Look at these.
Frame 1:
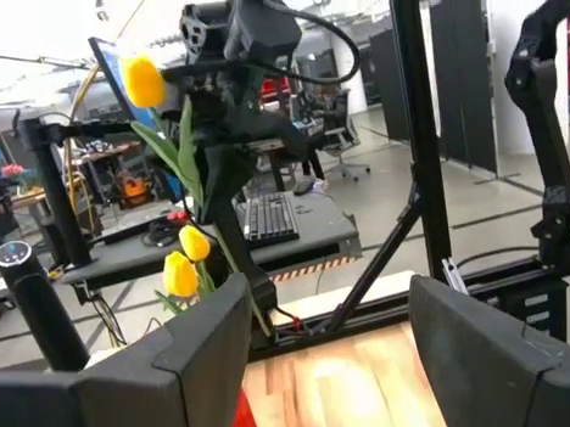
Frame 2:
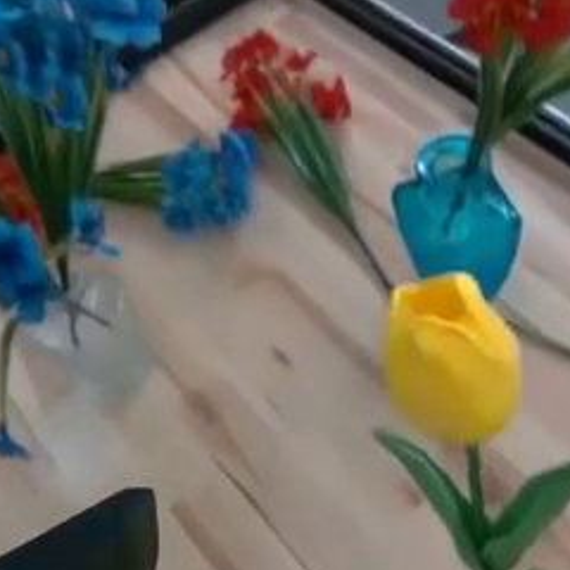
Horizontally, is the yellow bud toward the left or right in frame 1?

Left.

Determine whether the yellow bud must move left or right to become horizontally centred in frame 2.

Left.

